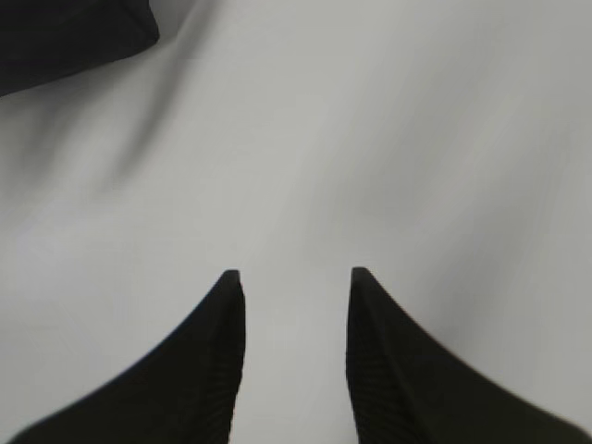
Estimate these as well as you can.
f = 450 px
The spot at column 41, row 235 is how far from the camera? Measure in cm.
Maybe 32.9 centimetres.
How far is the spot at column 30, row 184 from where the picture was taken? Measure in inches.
It's roughly 12.8 inches from the lens.
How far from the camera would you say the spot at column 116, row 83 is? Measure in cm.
The depth is 32.3 centimetres.
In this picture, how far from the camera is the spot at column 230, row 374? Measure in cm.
Roughly 9.7 centimetres from the viewpoint.
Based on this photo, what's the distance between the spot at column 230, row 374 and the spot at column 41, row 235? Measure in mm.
Best guess: 288 millimetres.
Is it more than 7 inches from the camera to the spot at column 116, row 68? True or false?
True
